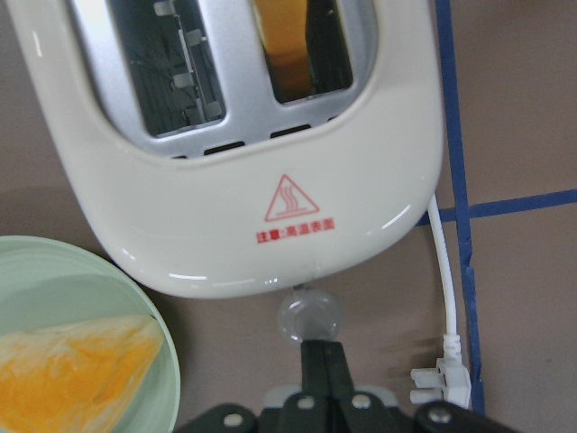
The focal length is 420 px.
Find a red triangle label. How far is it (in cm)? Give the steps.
Pixel: (291, 202)
Edges: (284, 175), (292, 216)
Size in the image = sqrt((292 - 284)^2 + (216 - 175)^2) = 42 px
True size: about 1.3 cm
Depth = focal length * true size / size in the image = 420 * 1.3 / 42 = 13.0 cm
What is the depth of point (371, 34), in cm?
13.1
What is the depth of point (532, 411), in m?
0.32
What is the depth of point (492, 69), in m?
0.29
